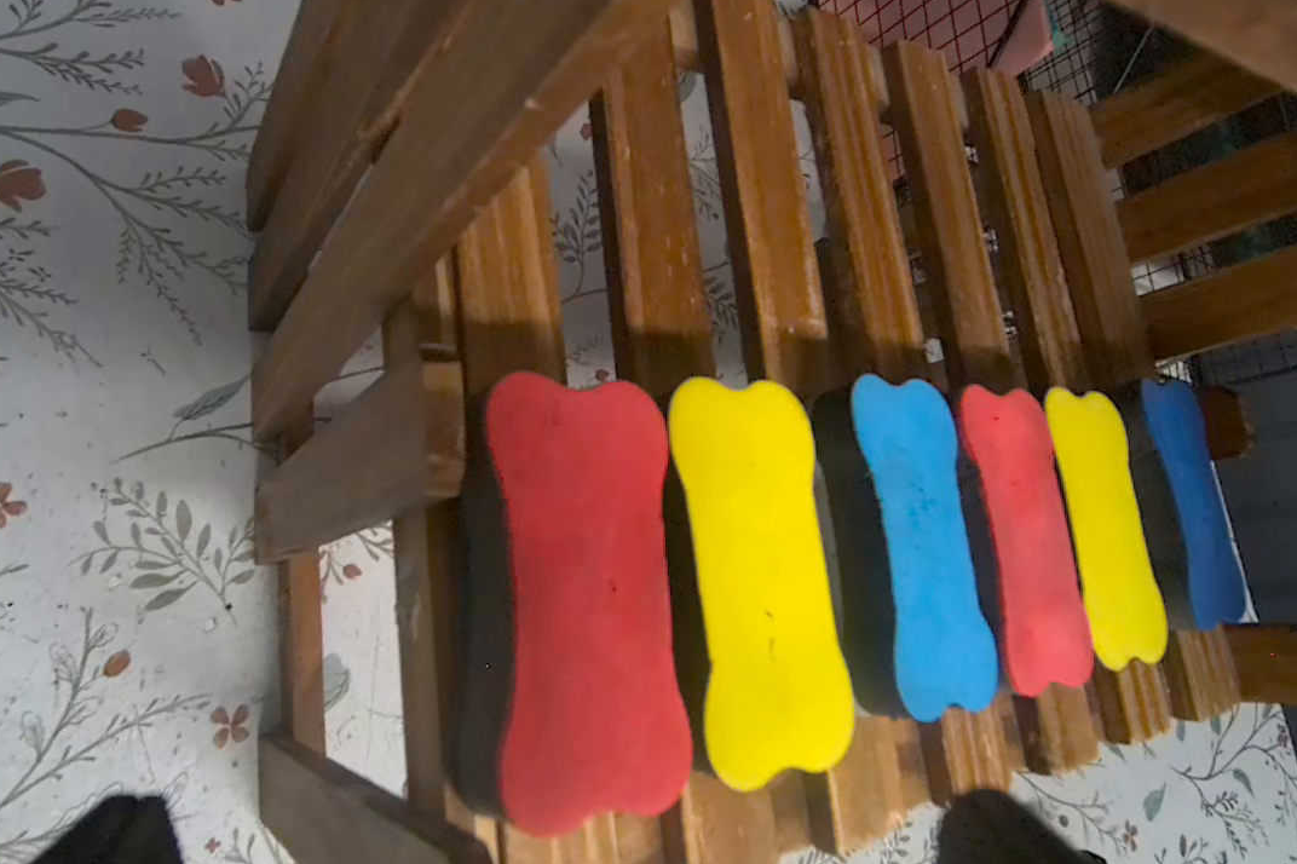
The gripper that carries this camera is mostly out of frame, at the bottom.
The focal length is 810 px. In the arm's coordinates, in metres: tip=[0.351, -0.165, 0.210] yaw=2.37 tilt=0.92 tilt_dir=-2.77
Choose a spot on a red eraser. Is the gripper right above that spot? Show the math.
Red eraser: at (597, 723)
Going straight down, the gripper lands at: (260, 743)
Error right in the picture ≈ 0.023 m
Error up in the picture ≈ 0.010 m
Picture right, in the arm's axes = (cos(yaw), sin(yaw)) = (cos(2.37), sin(2.37)) = (-0.717, 0.697)
Picture up, in the arm's axes = (-sin(yaw), cos(yaw)) = (-0.697, -0.717)
Move = error right · picture right + error up · picture up = 0.023 · (-0.717, 0.697) + 0.010 · (-0.697, -0.717) = (-0.023, 0.009) m
New position = tip + move = (0.351, -0.165) + (-0.023, 0.009) = (0.328, -0.156) m
Distance to move = √((-0.023)² + 0.009²) = 0.025 m
Lined up (within 0.02 m)? 0.025 ≥ 0.02, so no
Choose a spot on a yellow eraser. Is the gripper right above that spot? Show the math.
Yellow eraser: at (742, 436)
Going straight down, the gripper lands at: (260, 743)
Error right in the picture ≈ 0.060 m
Error up in the picture ≈ 0.059 m
Picture right, in the arm's axes = (cos(yaw), sin(yaw)) = (cos(2.37), sin(2.37)) = (-0.717, 0.697)
Picture up, in the arm's axes = (-sin(yaw), cos(yaw)) = (-0.697, -0.717)
Move = error right · picture right + error up · picture up = 0.060 · (-0.717, 0.697) + 0.059 · (-0.697, -0.717) = (-0.084, 0.000) m
New position = tip + move = (0.351, -0.165) + (-0.084, 0.000) = (0.267, -0.165) m
Distance to move = √((-0.084)² + 0.000²) = 0.084 m
Lined up (within 0.02 m)? 0.084 ≥ 0.02, so no
